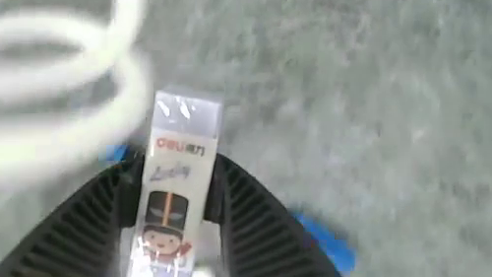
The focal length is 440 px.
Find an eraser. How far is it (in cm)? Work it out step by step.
Location: (178, 132)
Endpoints: (138, 205), (202, 216)
Apparent size = √((202 - 138)² + (216 - 205)²) = 65 px
True size ≈ 1.8 cm
Distance = focal length × true size / apparent size = 440 × 1.8 / 65 = 12.2 cm
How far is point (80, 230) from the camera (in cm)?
10.0
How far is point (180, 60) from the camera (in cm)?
18.3
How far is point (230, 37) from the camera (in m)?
0.18
